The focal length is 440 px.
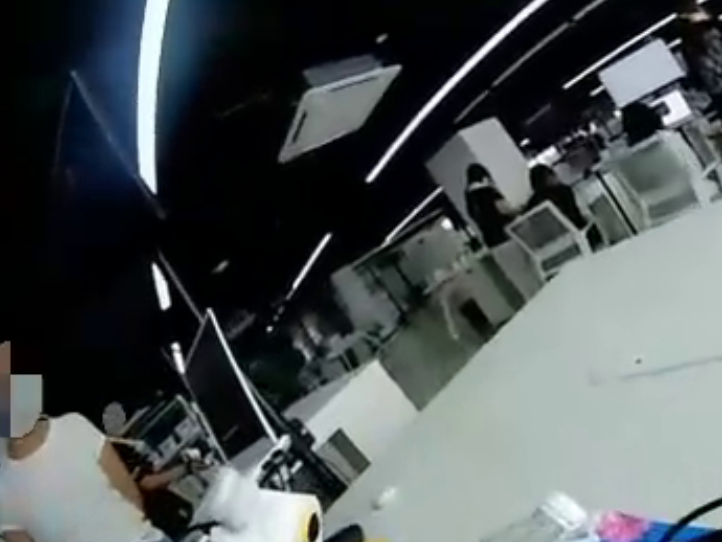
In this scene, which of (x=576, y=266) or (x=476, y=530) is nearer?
(x=476, y=530)

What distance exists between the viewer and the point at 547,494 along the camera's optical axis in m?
0.317

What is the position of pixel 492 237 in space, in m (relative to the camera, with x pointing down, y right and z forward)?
(-0.274, 1.019, 3.355)

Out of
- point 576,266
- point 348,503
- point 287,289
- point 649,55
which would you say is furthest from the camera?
point 287,289

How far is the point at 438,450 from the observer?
1.941 ft

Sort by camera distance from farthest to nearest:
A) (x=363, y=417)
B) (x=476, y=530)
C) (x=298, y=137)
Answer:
(x=298, y=137) > (x=363, y=417) > (x=476, y=530)

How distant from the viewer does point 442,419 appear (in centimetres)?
70.6

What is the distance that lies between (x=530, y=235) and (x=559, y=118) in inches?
45.73

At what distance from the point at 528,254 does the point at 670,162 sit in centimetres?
130.0

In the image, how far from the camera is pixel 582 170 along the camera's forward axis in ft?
10.632

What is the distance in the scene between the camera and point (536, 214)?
2.881 m

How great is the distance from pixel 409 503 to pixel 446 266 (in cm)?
488.4

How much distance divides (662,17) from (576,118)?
8.088 ft

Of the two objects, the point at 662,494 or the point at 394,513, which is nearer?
the point at 662,494

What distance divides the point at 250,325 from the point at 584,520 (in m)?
5.366

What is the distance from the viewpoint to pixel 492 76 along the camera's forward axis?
5.116 metres

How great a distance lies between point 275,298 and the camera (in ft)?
18.151

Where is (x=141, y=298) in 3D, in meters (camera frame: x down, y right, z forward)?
(0.144, -2.233, 4.020)

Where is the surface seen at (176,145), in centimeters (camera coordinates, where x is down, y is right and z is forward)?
(-93.1, -139.6, 293.8)

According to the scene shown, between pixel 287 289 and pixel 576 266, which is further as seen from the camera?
pixel 287 289

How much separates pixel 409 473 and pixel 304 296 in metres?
5.054

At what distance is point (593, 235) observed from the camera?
2.955m

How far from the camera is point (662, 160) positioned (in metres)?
2.037
